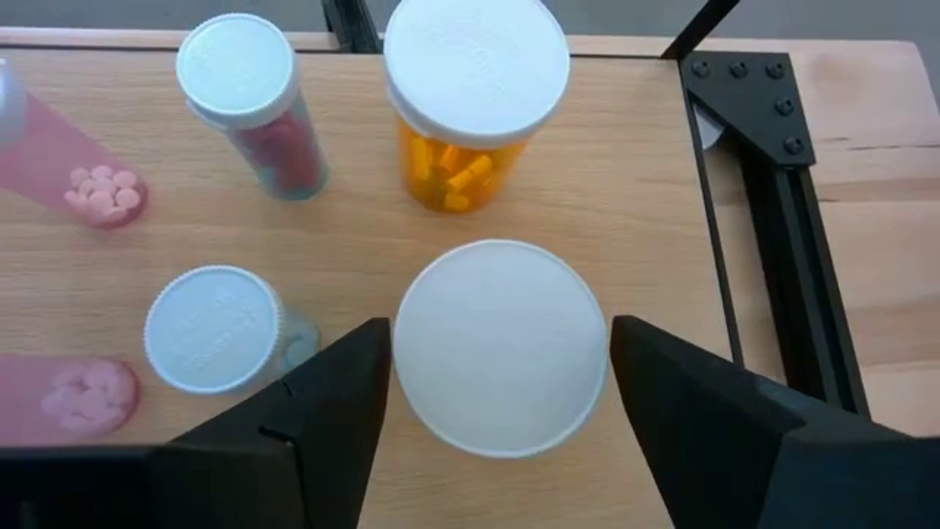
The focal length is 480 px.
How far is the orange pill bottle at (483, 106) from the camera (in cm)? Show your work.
True size ≈ 3.8 cm
Edges: (394, 106), (557, 106)
Size in pixels = 557 - 394 = 163 px
Depth = focal length · true size / size in pixels = 480 · 3.8 / 163 = 11.2 cm
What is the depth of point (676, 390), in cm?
8.0
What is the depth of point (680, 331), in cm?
17.4
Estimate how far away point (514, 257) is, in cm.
9.8
